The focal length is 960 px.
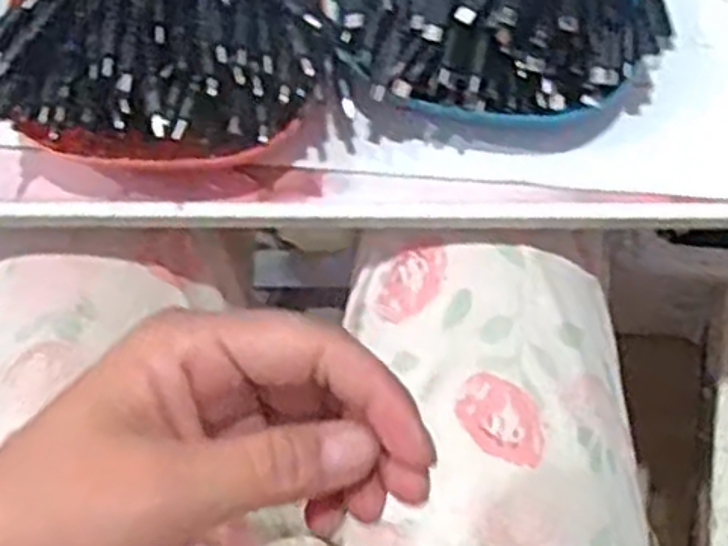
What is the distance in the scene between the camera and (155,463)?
248 millimetres

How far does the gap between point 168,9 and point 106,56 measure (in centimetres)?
3.1

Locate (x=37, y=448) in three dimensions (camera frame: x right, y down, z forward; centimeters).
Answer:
(-8.3, 4.5, 25.9)

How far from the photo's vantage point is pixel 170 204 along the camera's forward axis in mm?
432

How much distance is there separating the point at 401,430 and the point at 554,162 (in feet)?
0.65

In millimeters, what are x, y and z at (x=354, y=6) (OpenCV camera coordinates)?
(-3, -113, 405)

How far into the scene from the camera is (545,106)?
411 mm

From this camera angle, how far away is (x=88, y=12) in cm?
38.8

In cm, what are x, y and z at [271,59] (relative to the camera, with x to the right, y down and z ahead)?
(-3.6, -8.6, 38.7)

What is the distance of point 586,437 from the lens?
0.44 metres

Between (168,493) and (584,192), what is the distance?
251 millimetres

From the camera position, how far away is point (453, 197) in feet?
1.41

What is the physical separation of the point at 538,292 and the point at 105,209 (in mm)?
197

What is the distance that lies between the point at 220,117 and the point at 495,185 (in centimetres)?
12.5

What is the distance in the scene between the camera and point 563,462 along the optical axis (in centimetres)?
43.5

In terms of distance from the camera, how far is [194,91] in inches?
15.23

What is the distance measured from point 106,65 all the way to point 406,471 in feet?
0.68

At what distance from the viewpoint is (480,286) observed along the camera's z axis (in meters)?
0.44
